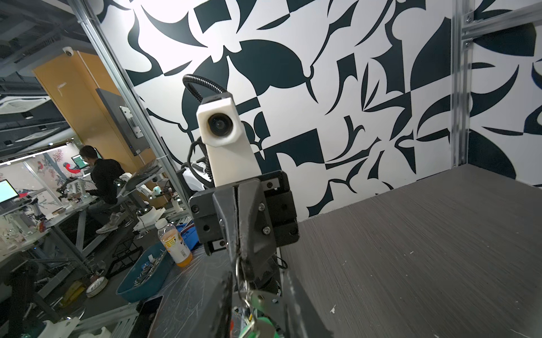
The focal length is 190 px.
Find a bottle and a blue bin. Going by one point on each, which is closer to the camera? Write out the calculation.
Bottle: at (170, 237), depth ≈ 71.4 cm
Blue bin: at (132, 293), depth ≈ 64.4 cm
Comparison: 64.4 < 71.4
Closer to the camera: blue bin
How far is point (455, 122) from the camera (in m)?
0.669
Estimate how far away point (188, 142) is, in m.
0.695
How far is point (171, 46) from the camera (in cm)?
58.9
